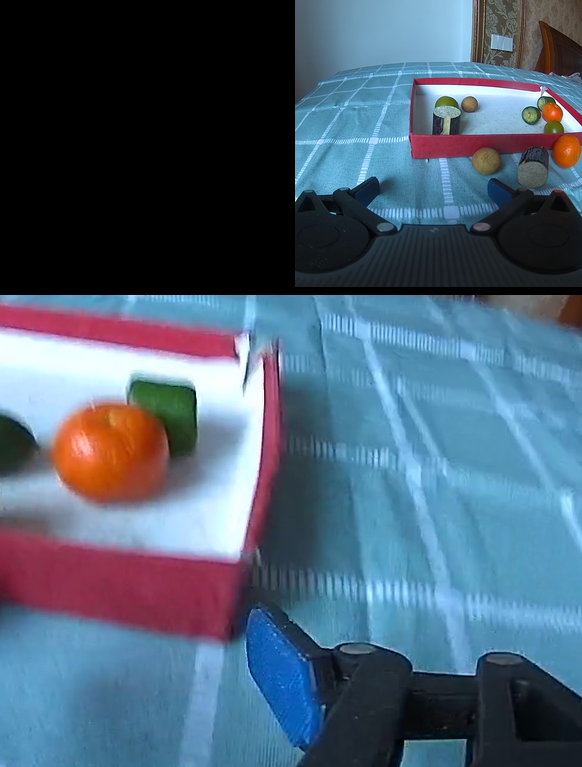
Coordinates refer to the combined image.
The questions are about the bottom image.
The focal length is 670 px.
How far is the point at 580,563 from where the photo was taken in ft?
0.968

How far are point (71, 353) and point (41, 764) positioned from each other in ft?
0.786

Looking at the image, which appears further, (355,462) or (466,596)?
(355,462)

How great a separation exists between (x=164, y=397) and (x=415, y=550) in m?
0.123

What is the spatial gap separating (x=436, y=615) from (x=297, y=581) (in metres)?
0.053

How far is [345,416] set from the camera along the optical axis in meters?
0.368

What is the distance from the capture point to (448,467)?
343 millimetres

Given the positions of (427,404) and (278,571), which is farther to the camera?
(427,404)

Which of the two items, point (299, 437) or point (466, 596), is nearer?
point (466, 596)

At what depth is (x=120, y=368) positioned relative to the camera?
1.102 ft

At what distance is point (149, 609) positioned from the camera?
0.647ft

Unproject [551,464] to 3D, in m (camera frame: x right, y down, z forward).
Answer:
(0.157, -0.035, 0.376)

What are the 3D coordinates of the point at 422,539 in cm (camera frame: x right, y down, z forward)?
(5.7, 0.4, 28.4)

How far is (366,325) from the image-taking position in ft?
1.691

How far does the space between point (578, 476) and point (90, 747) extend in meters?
0.316

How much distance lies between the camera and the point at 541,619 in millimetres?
256

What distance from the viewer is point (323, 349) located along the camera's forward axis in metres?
0.450

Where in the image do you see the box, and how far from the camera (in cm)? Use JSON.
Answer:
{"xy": [33, 565], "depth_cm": 18.4}
